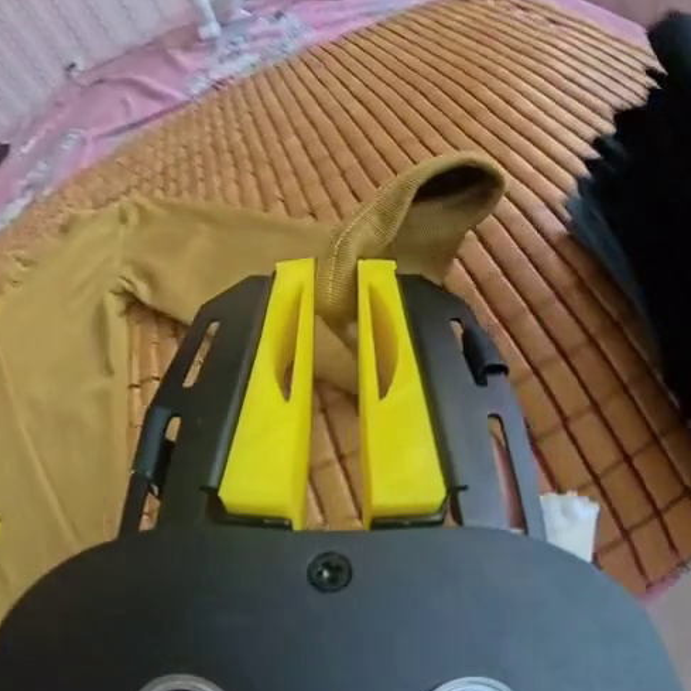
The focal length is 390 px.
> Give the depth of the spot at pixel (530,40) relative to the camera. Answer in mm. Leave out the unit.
463
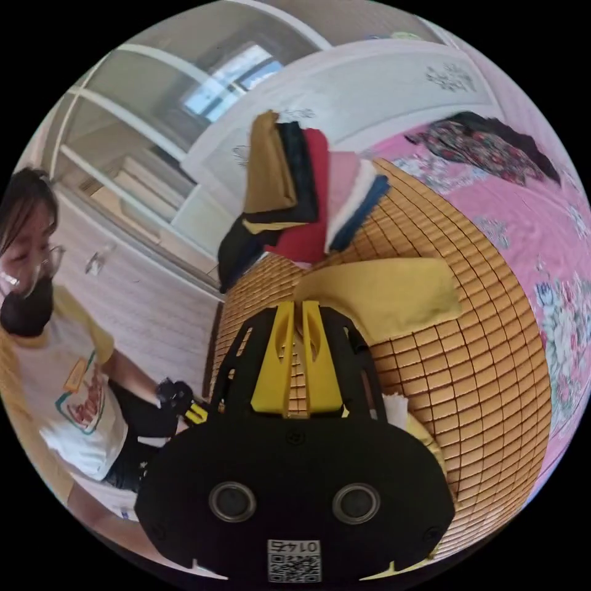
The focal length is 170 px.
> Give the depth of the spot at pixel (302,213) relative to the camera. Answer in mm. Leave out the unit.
320
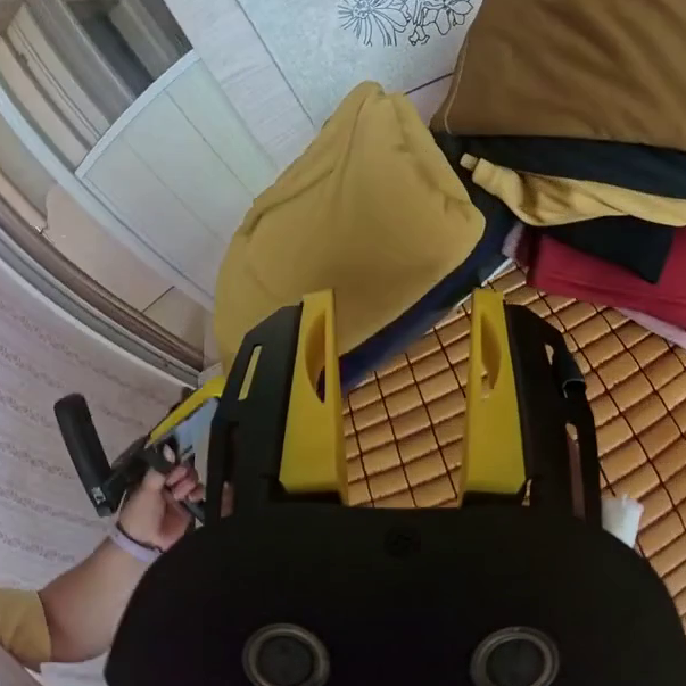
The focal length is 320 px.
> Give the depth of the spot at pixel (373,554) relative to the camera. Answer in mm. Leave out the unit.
49
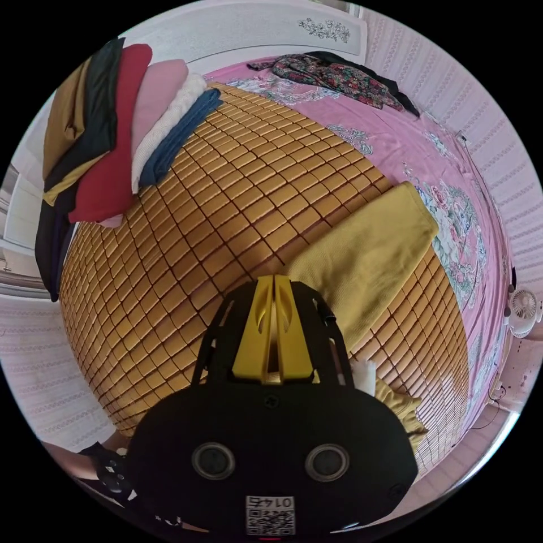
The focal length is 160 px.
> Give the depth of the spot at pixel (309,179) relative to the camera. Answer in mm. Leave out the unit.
192
